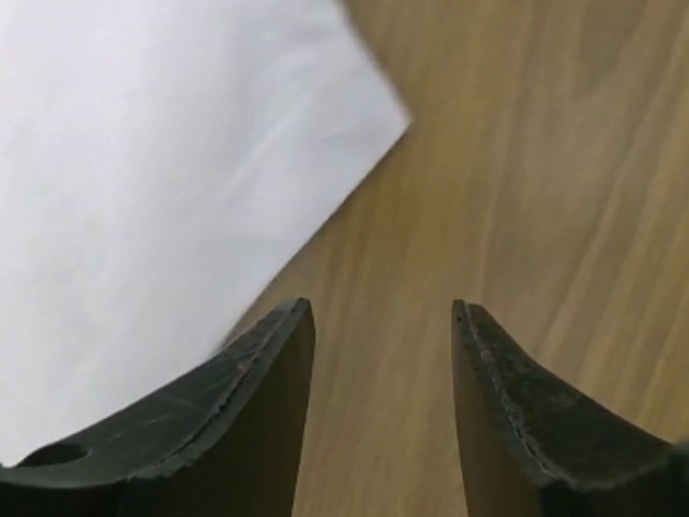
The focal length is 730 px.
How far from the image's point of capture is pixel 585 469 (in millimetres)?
65

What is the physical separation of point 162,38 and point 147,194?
0.132ft

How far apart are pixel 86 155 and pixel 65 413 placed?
0.254 ft

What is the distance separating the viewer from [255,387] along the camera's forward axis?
0.330ft

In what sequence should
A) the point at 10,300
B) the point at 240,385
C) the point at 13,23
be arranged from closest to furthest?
the point at 240,385 → the point at 13,23 → the point at 10,300

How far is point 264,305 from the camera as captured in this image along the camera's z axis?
0.681 feet

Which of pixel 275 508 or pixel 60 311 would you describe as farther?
pixel 60 311

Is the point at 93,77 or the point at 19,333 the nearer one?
the point at 93,77

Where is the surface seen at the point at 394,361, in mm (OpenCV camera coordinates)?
(15, 30, 210)

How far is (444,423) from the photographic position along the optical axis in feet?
0.71

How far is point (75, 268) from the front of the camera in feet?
0.66

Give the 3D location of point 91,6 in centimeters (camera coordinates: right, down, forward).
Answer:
(-6.0, -6.1, 17.8)

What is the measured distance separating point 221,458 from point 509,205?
12.8 centimetres

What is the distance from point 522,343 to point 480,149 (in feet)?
0.19

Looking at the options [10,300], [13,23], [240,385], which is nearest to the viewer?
[240,385]

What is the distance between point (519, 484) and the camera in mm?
65

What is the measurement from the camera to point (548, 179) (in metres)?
0.19

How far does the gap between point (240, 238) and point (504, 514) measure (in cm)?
13.7

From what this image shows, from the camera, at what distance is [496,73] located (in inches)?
7.15

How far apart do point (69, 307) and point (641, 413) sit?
0.17 metres

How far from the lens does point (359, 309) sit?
206 millimetres

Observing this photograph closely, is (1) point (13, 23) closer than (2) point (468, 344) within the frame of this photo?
No

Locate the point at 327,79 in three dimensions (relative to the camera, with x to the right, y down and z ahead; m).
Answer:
(-0.004, -0.045, 0.184)
